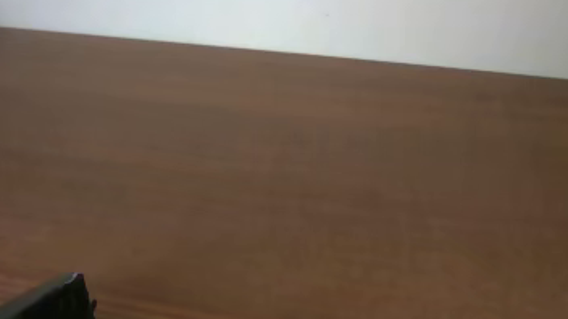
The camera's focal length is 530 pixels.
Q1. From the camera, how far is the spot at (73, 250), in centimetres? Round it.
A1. I'd estimate 36cm.

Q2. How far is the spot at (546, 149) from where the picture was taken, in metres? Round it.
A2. It's roughly 0.45m from the lens.

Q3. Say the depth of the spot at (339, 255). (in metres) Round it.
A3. It's roughly 0.35m from the lens.

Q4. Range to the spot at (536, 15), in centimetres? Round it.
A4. The depth is 55cm.

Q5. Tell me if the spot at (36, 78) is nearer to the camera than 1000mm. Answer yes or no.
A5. yes

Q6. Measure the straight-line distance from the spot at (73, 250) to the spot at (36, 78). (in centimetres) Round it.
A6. ~28cm

